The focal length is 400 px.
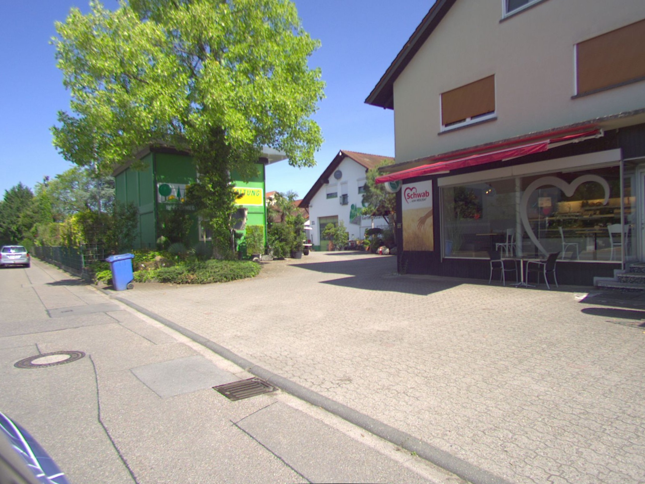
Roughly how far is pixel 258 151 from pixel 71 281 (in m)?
8.01

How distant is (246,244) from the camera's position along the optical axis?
2261 centimetres

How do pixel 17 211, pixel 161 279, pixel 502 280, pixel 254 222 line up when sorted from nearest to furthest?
pixel 502 280
pixel 161 279
pixel 254 222
pixel 17 211

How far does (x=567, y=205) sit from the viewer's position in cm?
1414

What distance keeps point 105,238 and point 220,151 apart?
7.43 m

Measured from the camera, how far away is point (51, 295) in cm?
1100

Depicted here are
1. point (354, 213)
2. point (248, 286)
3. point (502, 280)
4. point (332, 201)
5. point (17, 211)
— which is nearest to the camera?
point (502, 280)

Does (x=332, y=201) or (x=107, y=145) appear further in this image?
(x=332, y=201)

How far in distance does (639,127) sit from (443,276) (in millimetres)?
5690

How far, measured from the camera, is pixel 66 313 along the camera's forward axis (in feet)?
26.0

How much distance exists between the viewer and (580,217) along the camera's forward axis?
13769 mm

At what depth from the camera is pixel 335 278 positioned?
12.6 meters

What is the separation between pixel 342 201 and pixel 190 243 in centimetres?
2410

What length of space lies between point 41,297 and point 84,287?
6.56 ft

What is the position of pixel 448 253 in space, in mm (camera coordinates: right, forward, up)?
(3993, 12465, -366)

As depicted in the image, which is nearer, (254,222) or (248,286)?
(248,286)

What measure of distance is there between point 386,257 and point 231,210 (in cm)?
909

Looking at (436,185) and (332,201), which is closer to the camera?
(436,185)

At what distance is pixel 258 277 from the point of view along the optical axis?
13711 millimetres

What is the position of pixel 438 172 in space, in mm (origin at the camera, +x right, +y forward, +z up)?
(3724, 12657, 2141)

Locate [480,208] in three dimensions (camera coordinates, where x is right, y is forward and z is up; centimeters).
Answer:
(555, 1385, 113)

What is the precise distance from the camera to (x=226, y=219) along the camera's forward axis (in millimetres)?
15080

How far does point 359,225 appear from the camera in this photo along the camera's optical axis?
39721 millimetres
